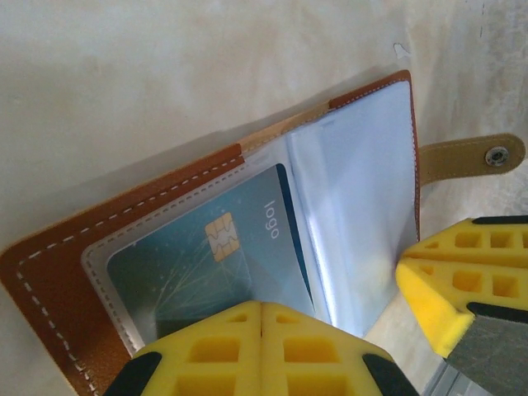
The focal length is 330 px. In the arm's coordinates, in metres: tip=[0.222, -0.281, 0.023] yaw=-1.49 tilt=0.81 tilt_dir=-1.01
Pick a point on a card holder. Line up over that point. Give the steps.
Card holder: pixel (45, 275)
Going straight down, the gripper lands at: (238, 307)
Gap right in the image ≈ -0.050 m
Gap up in the image ≈ 0.022 m
Image right, in the arm's axes = (cos(yaw), sin(yaw)) = (cos(-1.49), sin(-1.49)) = (0.081, -0.997)
Image up, in the arm's axes = (-sin(yaw), cos(yaw)) = (0.997, 0.081)
Move = gap right × image right + gap up × image up = -0.050 × (0.081, -0.997) + 0.022 × (0.997, 0.081) = (0.018, 0.052) m
Goal = tip + move = (0.222, -0.281) + (0.018, 0.052) = (0.240, -0.229) m
Distance to move = √(0.018² + 0.052²) = 0.055 m
Already lined up (within 0.02 m)? 0.055 ≥ 0.02, so no
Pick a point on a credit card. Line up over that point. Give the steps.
Credit card: pixel (199, 272)
Going straight down, the gripper lands at: (238, 307)
Gap right in the image ≈ -0.019 m
Gap up in the image ≈ 0.018 m
Image right, in the arm's axes = (cos(yaw), sin(yaw)) = (cos(-1.49), sin(-1.49)) = (0.081, -0.997)
Image up, in the arm's axes = (-sin(yaw), cos(yaw)) = (0.997, 0.081)
Move = gap right × image right + gap up × image up = -0.019 × (0.081, -0.997) + 0.018 × (0.997, 0.081) = (0.016, 0.020) m
Goal = tip + move = (0.222, -0.281) + (0.016, 0.020) = (0.238, -0.261) m
Distance to move = √(0.016² + 0.020²) = 0.026 m
Already lined up (within 0.02 m)? 0.026 ≥ 0.02, so no
